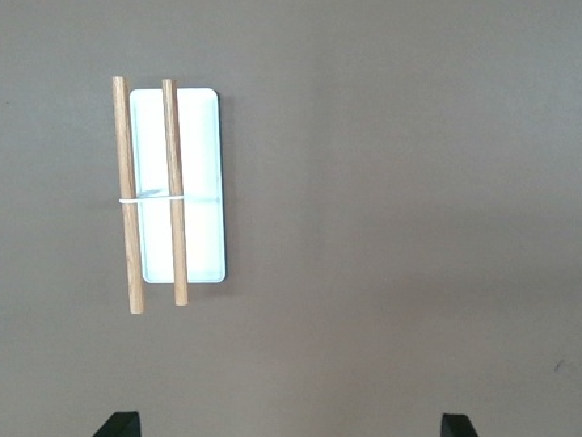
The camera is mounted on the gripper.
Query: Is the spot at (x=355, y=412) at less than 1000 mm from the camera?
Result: Yes
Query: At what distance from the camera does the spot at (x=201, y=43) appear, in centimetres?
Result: 63.5 cm
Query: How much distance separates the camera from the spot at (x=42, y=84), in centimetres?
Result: 65.2 cm
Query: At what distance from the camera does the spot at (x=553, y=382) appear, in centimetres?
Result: 65.9 cm
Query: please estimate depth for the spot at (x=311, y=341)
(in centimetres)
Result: 67.1 cm
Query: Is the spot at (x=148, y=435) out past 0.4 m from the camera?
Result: Yes
